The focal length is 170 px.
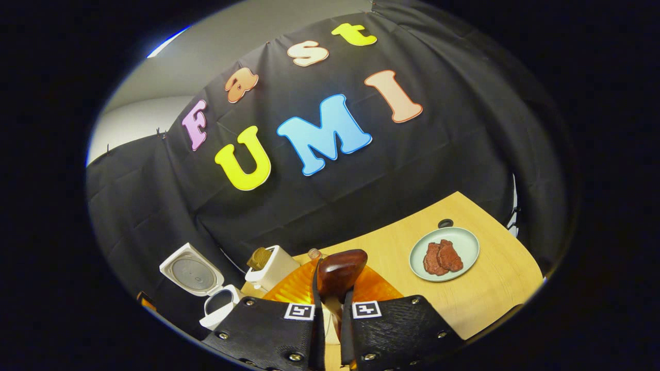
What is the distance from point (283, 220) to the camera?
0.846 m

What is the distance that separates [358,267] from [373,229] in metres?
0.730

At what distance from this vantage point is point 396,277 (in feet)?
1.263

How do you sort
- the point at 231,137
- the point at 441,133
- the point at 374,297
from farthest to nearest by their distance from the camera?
the point at 231,137 > the point at 441,133 > the point at 374,297

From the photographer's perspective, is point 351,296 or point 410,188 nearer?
point 351,296

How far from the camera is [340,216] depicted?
78.4 cm

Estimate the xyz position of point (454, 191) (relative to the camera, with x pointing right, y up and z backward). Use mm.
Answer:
(580, -16, -626)

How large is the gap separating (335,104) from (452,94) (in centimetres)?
57.9

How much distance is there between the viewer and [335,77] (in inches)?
23.69

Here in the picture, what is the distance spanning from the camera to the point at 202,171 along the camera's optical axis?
2.662 feet

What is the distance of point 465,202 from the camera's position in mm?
454

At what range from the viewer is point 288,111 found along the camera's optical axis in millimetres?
691

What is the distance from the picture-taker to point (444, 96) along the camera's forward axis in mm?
509

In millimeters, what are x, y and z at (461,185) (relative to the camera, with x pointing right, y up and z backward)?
(622, 20, -609)

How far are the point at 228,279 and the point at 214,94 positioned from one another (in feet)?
4.768

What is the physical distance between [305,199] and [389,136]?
1.657ft

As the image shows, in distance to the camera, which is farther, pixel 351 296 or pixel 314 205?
pixel 314 205

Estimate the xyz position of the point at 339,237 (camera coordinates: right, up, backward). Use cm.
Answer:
(4.5, -28.4, -82.0)

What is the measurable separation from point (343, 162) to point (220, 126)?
77.8 centimetres

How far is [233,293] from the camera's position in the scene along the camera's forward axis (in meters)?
0.435

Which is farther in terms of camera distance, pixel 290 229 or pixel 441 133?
pixel 290 229

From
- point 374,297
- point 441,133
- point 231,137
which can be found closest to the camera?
point 374,297

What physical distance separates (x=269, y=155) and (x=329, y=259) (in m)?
0.779
